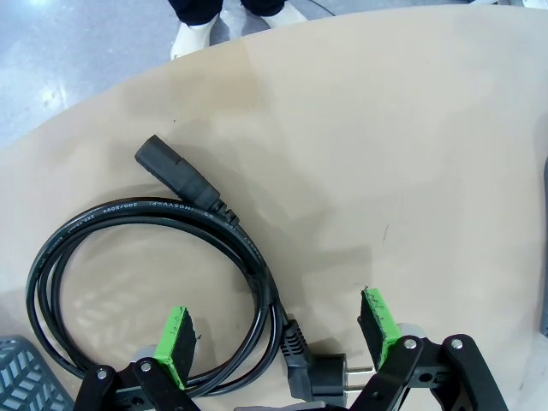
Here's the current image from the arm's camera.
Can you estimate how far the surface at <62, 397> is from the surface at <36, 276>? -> Around 4.6 inches
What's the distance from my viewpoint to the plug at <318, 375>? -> Around 6.4 inches
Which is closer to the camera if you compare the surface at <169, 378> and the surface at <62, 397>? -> The surface at <169, 378>
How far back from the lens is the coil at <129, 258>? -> Around 6.5 inches
